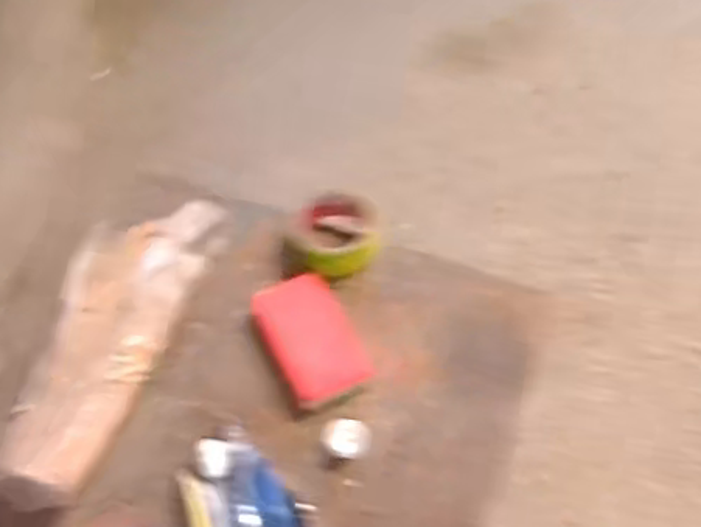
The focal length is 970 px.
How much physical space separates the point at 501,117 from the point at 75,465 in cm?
105.4

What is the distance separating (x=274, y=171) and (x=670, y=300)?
67.6cm

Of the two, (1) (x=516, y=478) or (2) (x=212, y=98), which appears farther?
(2) (x=212, y=98)

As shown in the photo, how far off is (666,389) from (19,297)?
104.4 cm

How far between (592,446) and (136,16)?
1422 millimetres

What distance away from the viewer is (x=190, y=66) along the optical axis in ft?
5.97

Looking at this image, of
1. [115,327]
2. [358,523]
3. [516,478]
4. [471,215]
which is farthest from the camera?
[471,215]

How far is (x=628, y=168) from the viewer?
5.351 feet

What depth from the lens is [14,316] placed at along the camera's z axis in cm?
161.3

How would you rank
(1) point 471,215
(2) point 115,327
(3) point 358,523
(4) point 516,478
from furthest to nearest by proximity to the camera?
(1) point 471,215 → (4) point 516,478 → (2) point 115,327 → (3) point 358,523

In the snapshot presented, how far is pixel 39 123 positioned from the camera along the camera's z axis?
1711 mm

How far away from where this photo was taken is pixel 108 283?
102.9cm

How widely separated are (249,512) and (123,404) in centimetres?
16.6

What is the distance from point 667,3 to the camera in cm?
180.9

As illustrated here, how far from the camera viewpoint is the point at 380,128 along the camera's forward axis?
1.71 m

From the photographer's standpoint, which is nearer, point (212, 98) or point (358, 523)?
point (358, 523)

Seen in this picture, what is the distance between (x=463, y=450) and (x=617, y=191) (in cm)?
78.7

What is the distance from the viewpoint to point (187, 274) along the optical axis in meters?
1.07

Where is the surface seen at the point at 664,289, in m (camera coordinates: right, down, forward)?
(0.485, 0.041, 1.500)

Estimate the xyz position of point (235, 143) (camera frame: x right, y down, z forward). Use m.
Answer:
(-0.198, -0.207, 1.683)

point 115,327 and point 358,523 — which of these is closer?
point 358,523

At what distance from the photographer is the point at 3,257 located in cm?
159.1

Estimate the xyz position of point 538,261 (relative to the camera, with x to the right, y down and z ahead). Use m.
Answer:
(0.299, -0.002, 1.544)
